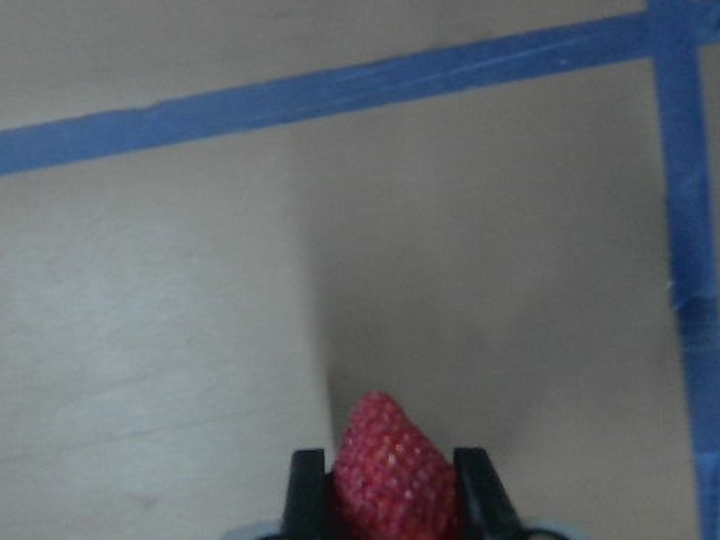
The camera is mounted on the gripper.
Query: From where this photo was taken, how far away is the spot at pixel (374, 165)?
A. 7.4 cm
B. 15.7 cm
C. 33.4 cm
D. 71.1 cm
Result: B. 15.7 cm
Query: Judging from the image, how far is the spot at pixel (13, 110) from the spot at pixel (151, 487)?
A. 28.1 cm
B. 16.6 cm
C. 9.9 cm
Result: C. 9.9 cm
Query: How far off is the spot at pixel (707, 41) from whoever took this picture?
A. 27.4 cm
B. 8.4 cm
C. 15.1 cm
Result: C. 15.1 cm
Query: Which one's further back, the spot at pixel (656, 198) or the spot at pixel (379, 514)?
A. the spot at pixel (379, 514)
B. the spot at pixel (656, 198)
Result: B. the spot at pixel (656, 198)
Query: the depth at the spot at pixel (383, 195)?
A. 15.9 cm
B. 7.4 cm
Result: A. 15.9 cm
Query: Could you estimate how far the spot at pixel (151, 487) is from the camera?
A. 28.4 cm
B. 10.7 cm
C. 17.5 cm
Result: C. 17.5 cm
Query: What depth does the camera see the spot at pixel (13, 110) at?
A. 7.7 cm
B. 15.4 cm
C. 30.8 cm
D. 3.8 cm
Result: B. 15.4 cm
